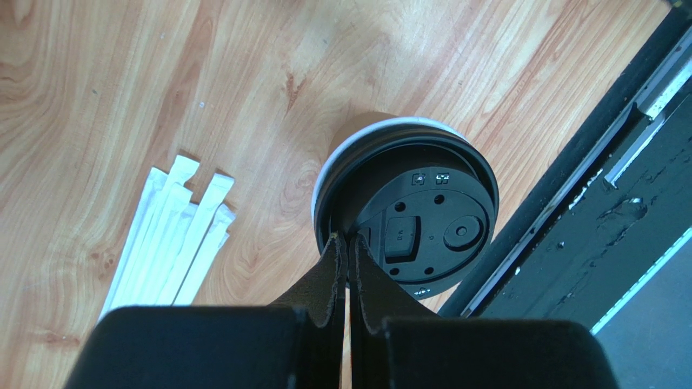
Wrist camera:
Operator: Any idea how far the surface at (402, 48) is from the black lid at pixel (422, 223)? Use a full sentence.
Robot: The distance from the surface at (402, 48) to the black lid at pixel (422, 223) is 5.4 inches.
Operator: Of the two, the black lid at pixel (422, 223) and the surface at (402, 48), which one is farther back? Use a full sentence.
Robot: Of the two, the black lid at pixel (422, 223) and the surface at (402, 48), the farther is the surface at (402, 48).
Operator: Determine whether the surface at (556, 135) is located at a distance greater than 20 inches from the camera. (Y/N)
Robot: N
Operator: What depth would a depth sensor at the camera report for the surface at (459, 183)? Use a full sentence.
Robot: Relative to the camera, the surface at (459, 183) sits at a depth of 5.6 inches.
Operator: Which is further off, the surface at (164, 349) or the surface at (52, 106)? Use a full sentence.
Robot: Measured from the camera, the farther of the surface at (164, 349) and the surface at (52, 106) is the surface at (52, 106).
Operator: What is the range offset of the surface at (617, 25) behind the surface at (332, 172)? Use a full sentence.
Robot: The depth offset of the surface at (617, 25) relative to the surface at (332, 172) is 3.7 inches.
